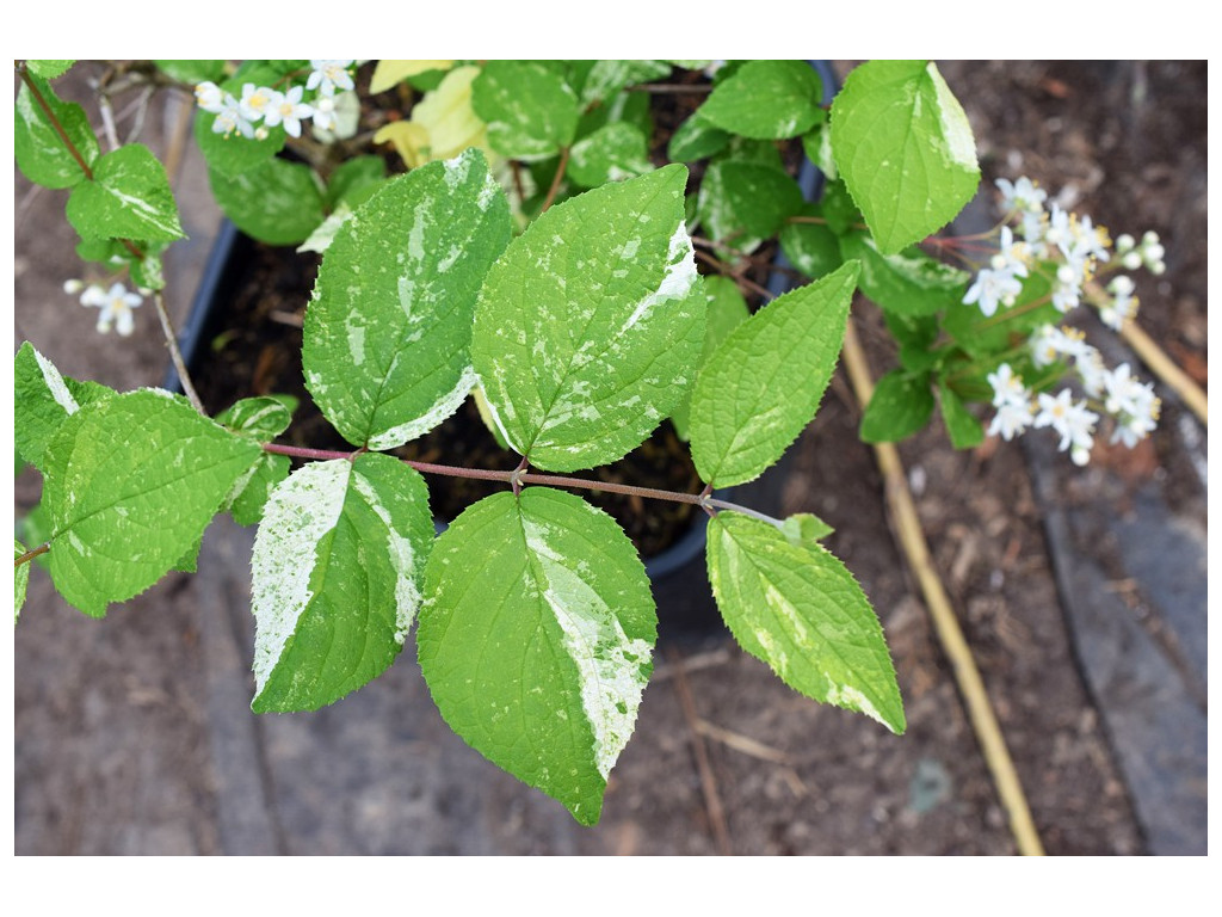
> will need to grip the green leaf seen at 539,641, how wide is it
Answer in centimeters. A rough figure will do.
5 centimeters
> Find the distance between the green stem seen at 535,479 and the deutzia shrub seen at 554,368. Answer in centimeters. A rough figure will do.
3 centimeters
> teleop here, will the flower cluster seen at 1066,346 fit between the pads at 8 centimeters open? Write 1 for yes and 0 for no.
1
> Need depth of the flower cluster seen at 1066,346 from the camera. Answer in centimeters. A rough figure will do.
45 centimeters
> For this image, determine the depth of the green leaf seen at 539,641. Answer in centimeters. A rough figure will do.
35 centimeters
